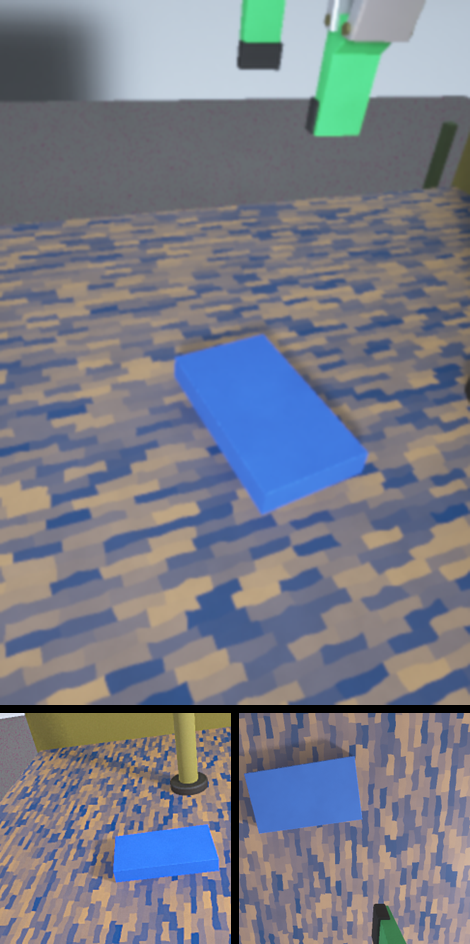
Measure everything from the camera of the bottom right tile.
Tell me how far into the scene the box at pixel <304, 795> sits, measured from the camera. 41.0 centimetres
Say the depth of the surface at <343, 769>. 40.1 centimetres
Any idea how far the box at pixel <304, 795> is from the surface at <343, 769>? 7.6 centimetres
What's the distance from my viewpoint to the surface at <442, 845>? 47.6 centimetres
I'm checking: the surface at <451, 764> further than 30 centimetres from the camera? Yes
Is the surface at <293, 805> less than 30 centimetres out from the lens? No
